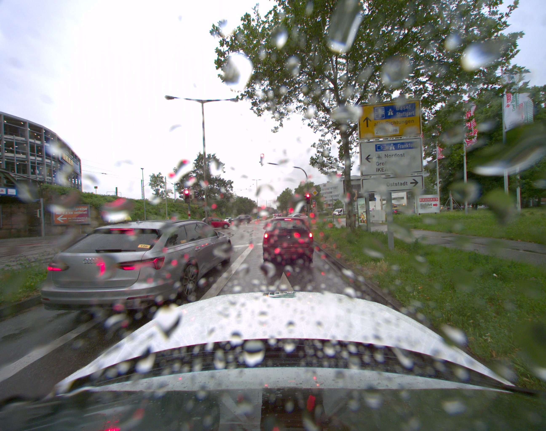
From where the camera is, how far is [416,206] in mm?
22852

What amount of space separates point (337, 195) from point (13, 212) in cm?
4111

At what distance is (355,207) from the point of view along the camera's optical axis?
23.2 ft

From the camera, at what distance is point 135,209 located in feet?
129

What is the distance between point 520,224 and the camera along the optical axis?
10.9 metres

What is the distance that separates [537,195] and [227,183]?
63461 mm

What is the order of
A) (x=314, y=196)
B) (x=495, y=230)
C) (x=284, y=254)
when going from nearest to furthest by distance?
(x=284, y=254) → (x=495, y=230) → (x=314, y=196)

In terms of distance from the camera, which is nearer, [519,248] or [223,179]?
[519,248]

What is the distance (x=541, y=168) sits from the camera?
25.4 feet

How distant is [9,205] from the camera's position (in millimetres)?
26300

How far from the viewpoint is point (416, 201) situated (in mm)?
22823

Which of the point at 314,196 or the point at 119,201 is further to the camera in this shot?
the point at 119,201

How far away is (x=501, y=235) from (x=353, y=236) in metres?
6.51

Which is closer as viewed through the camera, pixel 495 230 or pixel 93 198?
pixel 495 230

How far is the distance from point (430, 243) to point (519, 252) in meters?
2.22

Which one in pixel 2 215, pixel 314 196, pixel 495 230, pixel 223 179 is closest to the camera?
pixel 495 230

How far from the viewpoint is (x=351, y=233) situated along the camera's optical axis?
874 cm

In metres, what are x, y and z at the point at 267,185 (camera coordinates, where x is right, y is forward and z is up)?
(-0.29, 6.30, 0.87)

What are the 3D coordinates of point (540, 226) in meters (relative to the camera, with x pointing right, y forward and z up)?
(13.20, 10.24, -0.63)

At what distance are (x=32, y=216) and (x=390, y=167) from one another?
41913 mm

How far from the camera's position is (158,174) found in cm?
4628

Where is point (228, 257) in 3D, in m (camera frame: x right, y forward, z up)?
(-1.58, 6.65, -1.40)

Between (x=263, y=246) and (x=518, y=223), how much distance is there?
1483cm
